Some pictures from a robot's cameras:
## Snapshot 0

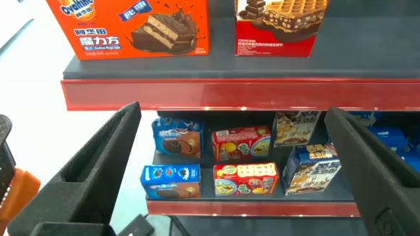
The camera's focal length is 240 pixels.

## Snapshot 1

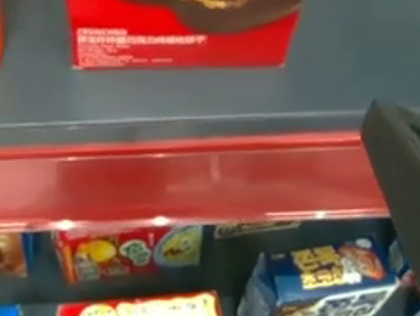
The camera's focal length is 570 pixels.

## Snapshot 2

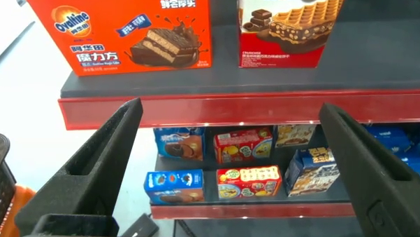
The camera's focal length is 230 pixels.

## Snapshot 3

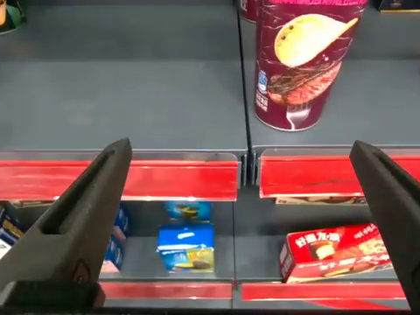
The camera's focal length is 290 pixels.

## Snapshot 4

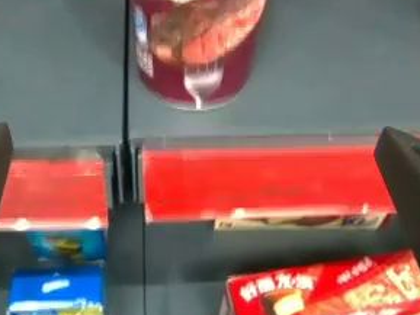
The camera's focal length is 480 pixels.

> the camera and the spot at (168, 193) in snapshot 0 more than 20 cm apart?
Yes
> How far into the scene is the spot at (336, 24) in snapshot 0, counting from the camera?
35.3 cm
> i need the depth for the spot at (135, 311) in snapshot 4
56.3 cm
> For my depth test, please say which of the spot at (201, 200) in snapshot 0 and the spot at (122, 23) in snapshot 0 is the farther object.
The spot at (201, 200) in snapshot 0
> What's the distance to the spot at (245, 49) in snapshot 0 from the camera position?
28.9 cm
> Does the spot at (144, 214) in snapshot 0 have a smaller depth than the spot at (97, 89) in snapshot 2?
No
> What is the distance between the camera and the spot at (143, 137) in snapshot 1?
23.1 cm
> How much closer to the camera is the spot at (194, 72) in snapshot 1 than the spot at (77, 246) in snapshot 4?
30.6 cm
